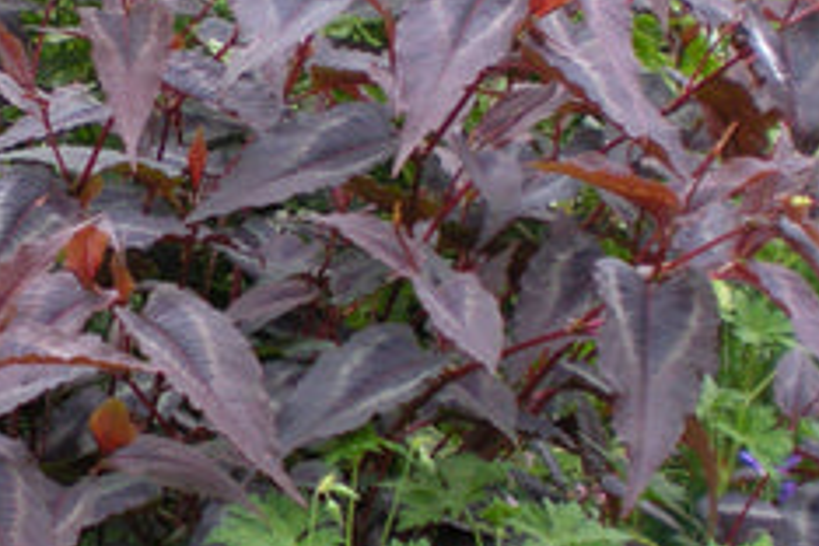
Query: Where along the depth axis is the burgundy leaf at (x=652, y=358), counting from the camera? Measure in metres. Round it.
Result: The burgundy leaf at (x=652, y=358) lies at roughly 1.3 m from the camera.
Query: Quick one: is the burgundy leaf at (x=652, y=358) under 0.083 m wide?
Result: Yes
